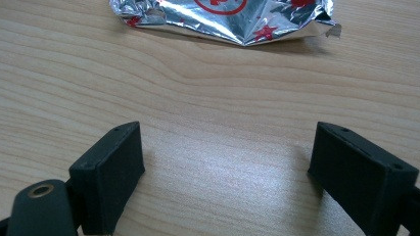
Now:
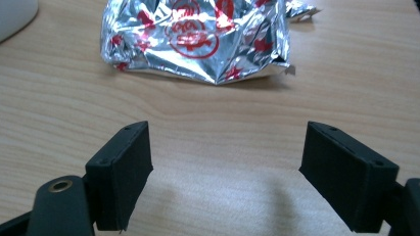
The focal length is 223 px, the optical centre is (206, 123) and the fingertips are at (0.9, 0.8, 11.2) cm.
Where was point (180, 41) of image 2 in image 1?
out of view
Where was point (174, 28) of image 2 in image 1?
out of view
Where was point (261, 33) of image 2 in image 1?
out of view
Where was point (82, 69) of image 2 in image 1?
[87, 24]
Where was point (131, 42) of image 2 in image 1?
out of view
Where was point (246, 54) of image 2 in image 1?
[280, 11]
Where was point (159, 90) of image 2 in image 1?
[178, 50]
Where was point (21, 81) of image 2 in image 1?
[17, 35]
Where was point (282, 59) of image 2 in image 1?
[327, 16]
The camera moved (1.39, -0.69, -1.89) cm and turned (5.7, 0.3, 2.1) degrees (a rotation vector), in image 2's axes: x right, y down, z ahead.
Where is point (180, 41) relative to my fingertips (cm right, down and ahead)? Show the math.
Same point in image 1: out of view, so can't triangulate
Depth by eye ≈ 17.1 cm
Right of the camera = (x - centre x) × depth / focal length = (180 - 206) × 17.1 / 223 = -2.0 cm
Down from the camera = (y - centre y) × depth / focal length = (41 - 123) × 17.1 / 223 = -6.3 cm
Offset = (right, down, depth) - fingertips = (-2.0, -6.3, 17.1) - (0.9, 0.8, 11.2) = (-2.9, -7.1, 5.9) cm
Is that point where the fingertips would close? no
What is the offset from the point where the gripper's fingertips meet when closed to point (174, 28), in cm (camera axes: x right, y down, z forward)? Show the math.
Same point in image 1: out of view, so can't triangulate
Depth by eye ≈ 17.5 cm
Right of the camera = (x - centre x) × depth / focal length = (174 - 206) × 17.5 / 223 = -2.5 cm
Down from the camera = (y - centre y) × depth / focal length = (28 - 123) × 17.5 / 223 = -7.5 cm
Offset = (right, down, depth) - fingertips = (-2.5, -7.5, 17.5) - (0.9, 0.8, 11.2) = (-3.4, -8.3, 6.3) cm
Is that point where the fingertips would close? no
